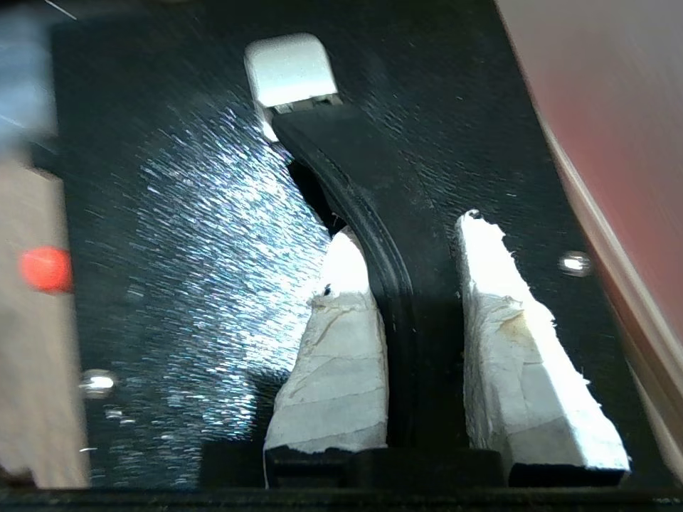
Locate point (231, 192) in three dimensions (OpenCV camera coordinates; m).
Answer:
(-0.032, -0.019, 0.139)

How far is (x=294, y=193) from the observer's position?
0.462ft

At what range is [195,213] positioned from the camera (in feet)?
0.456

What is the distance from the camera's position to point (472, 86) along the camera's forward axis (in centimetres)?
14.0

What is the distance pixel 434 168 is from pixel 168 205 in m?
0.079

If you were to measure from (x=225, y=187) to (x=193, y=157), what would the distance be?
0.014 m

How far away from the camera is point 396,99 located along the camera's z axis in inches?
5.49

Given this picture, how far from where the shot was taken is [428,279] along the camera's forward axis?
0.339 feet

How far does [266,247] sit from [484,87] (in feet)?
0.274

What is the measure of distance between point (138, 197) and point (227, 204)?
2.7cm

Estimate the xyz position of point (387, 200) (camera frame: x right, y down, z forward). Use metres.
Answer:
(0.012, -0.014, 0.114)

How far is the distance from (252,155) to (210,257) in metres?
0.033

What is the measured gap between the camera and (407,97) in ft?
0.456

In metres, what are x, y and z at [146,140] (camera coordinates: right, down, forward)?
(-0.059, -0.035, 0.145)

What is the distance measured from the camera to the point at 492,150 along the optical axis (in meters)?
0.132

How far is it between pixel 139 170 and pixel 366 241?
3.07 inches

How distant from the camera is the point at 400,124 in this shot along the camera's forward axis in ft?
0.445

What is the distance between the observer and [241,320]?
141 mm
